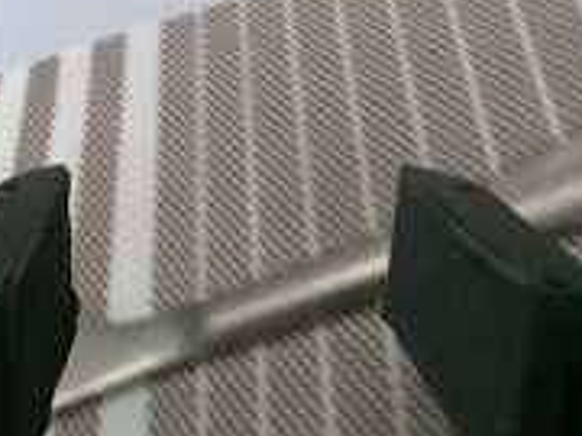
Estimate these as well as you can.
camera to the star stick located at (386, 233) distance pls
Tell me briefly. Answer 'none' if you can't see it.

none

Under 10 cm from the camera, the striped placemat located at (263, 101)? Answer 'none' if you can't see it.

No.

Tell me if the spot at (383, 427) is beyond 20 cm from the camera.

No.

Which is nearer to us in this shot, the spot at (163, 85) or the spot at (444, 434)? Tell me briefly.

the spot at (444, 434)

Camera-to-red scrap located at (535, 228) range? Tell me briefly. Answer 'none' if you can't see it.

none

